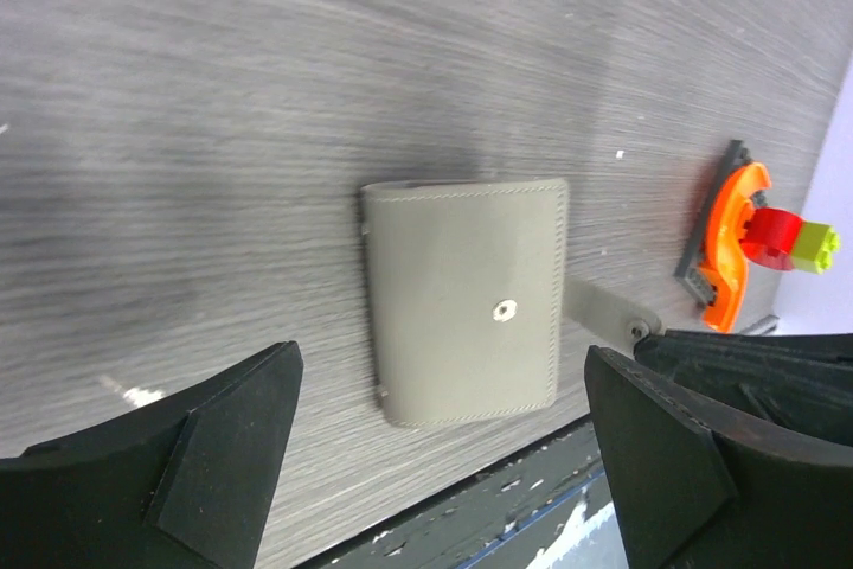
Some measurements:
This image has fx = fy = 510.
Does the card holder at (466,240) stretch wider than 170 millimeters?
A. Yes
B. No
B
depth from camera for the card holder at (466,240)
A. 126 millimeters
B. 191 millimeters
B
